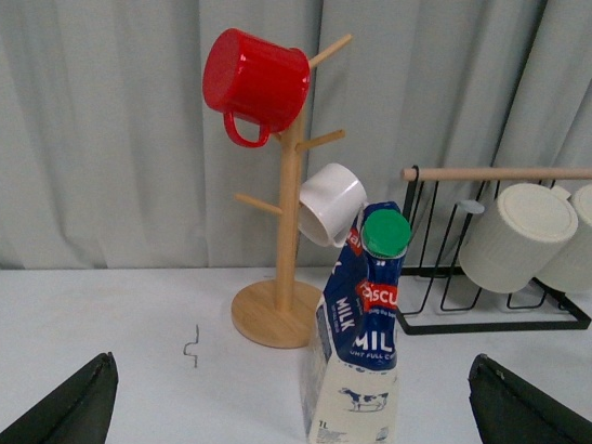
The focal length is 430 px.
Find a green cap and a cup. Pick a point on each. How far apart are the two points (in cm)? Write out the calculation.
Green cap: pixel (386, 227), depth ≈ 27.5 cm
Cup: pixel (257, 80), depth ≈ 33.7 cm
Gap in the image plane ≈ 14.5 cm
Depth gap = 33.7 − 27.5 = 6.2 cm
Total distance = √(gap in the image plane² + depth gap²) = √(14.5² + 6.2²) = 15.8 cm
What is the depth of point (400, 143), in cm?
51.5
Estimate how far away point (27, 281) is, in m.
0.59
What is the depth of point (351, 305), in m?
0.33
